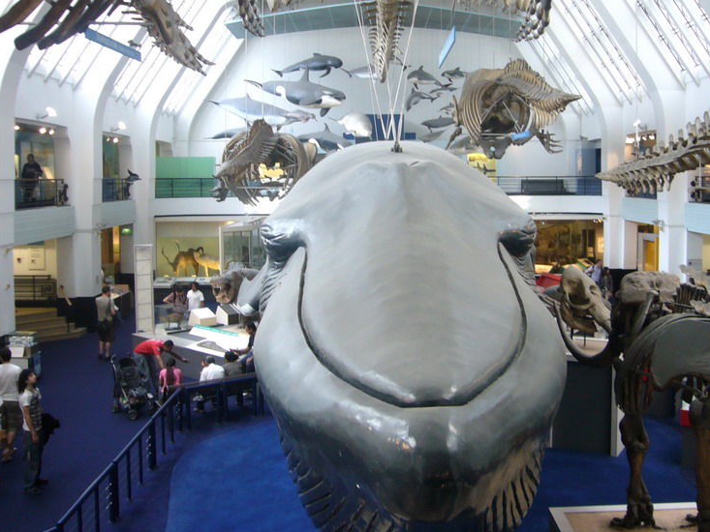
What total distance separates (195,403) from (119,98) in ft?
49.4

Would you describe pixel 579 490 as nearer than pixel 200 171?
Yes

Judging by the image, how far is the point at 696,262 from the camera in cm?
1658

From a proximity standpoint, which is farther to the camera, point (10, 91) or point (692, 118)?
point (692, 118)

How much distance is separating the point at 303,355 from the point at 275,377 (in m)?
0.09

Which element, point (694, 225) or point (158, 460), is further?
point (694, 225)

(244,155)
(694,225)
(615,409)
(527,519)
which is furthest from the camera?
(694,225)

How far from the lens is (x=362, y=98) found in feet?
94.9

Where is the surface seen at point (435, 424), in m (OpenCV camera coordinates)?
(0.13, 0.26, 1.05)

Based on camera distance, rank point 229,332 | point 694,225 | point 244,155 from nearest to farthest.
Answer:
1. point 244,155
2. point 229,332
3. point 694,225

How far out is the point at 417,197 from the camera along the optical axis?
1713 mm

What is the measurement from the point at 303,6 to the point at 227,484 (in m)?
21.7

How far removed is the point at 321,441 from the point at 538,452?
47cm

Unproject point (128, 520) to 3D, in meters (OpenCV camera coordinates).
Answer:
(-2.10, 2.37, 6.32)

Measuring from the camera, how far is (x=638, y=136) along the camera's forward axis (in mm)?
18902

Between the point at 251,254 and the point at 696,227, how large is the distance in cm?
1260

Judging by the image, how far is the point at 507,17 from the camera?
865 inches

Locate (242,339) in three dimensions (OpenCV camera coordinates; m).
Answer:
(-2.13, 1.41, 12.55)

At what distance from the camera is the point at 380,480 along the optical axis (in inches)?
43.1

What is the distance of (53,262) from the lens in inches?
735

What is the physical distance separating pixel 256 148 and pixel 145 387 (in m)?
4.32

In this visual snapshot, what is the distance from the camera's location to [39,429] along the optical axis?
7.57 metres

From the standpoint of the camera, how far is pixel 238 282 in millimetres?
3267
